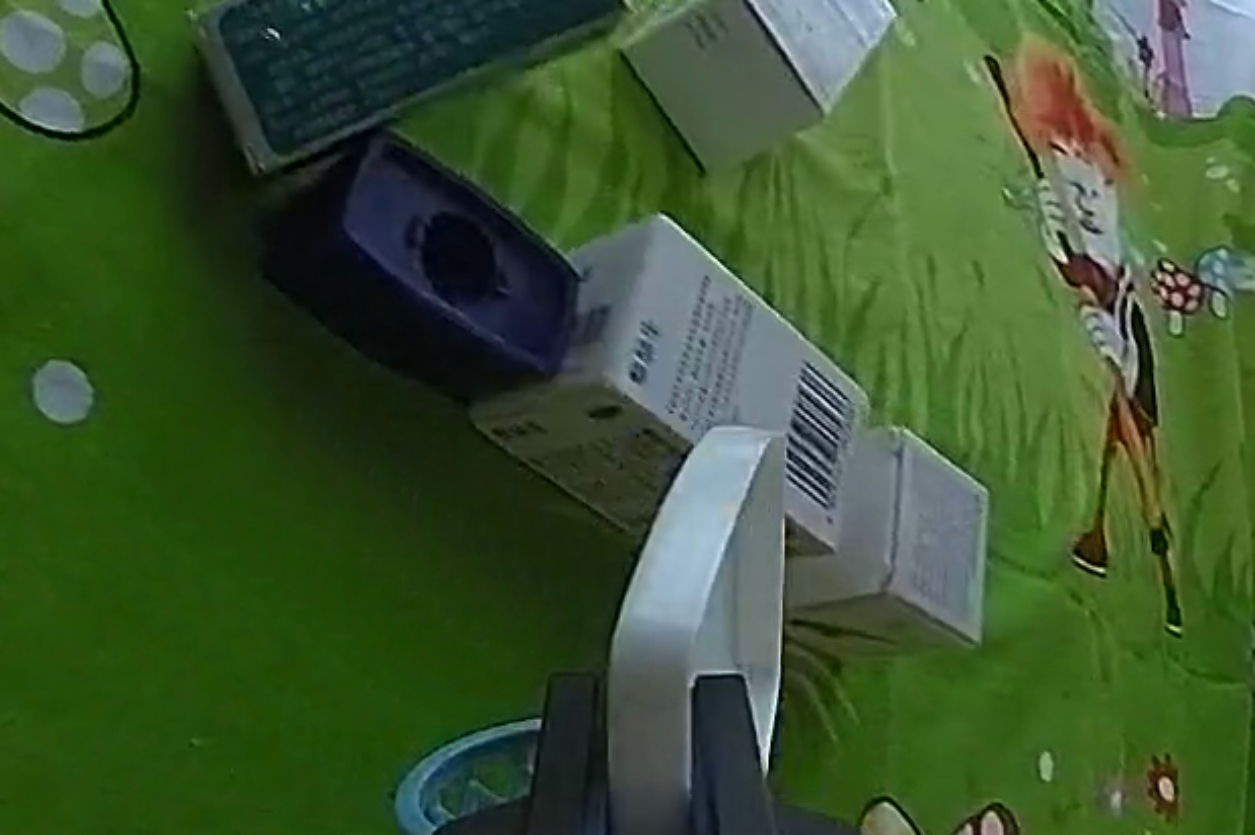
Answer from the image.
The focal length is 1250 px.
closest to lens, the white plastic scoop at x=704, y=602 or the teal box at x=412, y=15: the white plastic scoop
max dimension of the dark blue cap at x=422, y=278: 5.6 cm
the dark blue cap at x=422, y=278 grasp width: 3.6 cm
point-to-point distance the teal box at x=412, y=15–the white plastic scoop at x=704, y=602: 12.7 cm
